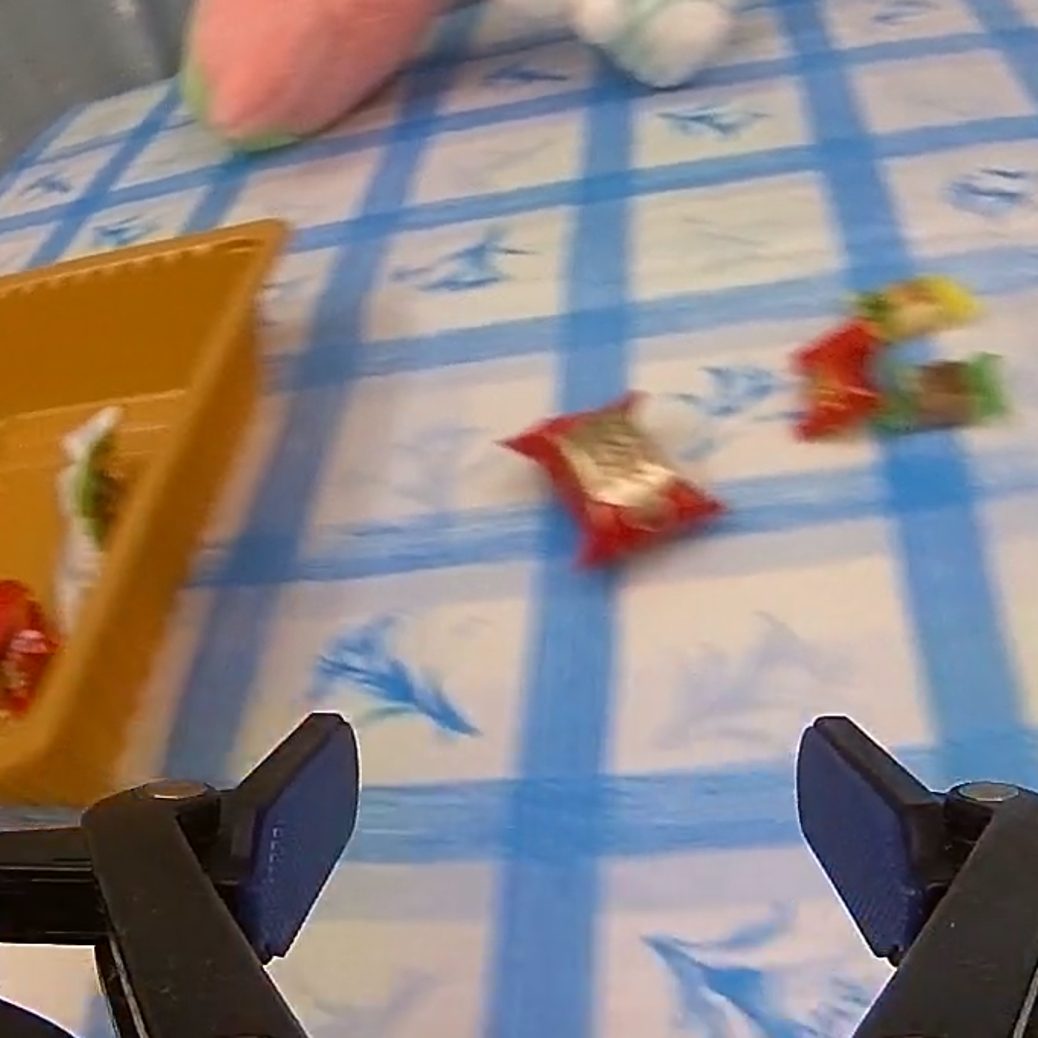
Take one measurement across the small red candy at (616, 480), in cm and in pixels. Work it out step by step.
True size ≈ 5.1 cm
Endpoints: (574, 413), (655, 541)
Size in the image = √((655 - 574)² + (541 - 413)²) = 151 px
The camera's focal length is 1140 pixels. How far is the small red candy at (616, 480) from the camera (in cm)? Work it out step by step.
Depth = focal length × true size / size in the image = 1140 × 5.1 / 151 = 38.5 cm
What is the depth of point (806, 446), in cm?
38.8
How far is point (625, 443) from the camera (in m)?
0.365
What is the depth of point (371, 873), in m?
0.301
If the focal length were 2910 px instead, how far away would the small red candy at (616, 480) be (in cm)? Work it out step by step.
Depth = focal length × true size / size in the image = 2910 × 5.1 / 151 = 98.3 cm
